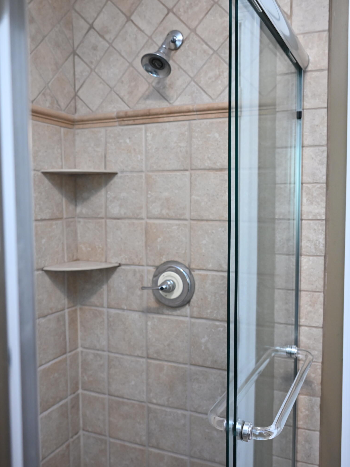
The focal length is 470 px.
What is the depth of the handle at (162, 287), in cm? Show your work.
Opposite edges: (140, 287), (175, 287)
Real span ≈ 11.2 cm
Span in pixels = 175 − 140 = 35 px
Distance from the camera = focal length × real span / span in pixels = 470 × 11.2 / 35 = 150.4 cm
